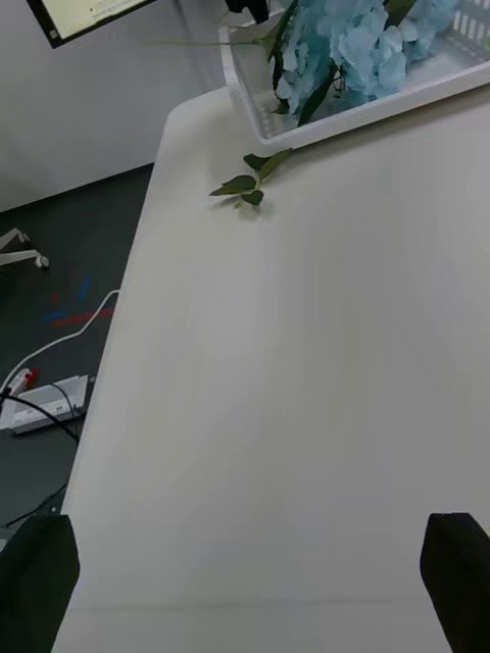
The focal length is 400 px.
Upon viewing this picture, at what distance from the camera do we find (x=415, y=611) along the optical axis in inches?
8.55

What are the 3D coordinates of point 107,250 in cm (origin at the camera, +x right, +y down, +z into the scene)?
(-67.2, -39.4, 203.8)

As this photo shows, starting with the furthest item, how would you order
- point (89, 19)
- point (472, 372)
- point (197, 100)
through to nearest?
point (89, 19), point (197, 100), point (472, 372)

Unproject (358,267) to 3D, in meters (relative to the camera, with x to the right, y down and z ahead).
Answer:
(0.115, -0.058, 0.388)

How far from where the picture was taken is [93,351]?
1.589 metres

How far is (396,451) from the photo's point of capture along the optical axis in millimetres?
273

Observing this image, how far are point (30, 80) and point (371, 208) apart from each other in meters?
2.376

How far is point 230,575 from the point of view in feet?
0.844

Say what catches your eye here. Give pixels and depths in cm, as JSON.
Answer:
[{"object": "leaf sprig", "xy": [248, 185], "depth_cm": 53.4}, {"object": "ruffled sky-blue clusters", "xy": [352, 51], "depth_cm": 47.9}]

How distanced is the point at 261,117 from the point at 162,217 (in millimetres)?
247

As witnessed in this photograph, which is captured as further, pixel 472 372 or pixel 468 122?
pixel 468 122

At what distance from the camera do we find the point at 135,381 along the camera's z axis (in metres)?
0.391

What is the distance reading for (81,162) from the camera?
2.453 metres

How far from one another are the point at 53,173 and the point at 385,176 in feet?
8.432

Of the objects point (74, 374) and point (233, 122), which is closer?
point (233, 122)

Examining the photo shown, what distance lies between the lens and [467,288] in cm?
33.4

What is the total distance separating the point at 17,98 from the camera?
215.1 cm

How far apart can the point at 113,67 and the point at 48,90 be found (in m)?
0.391
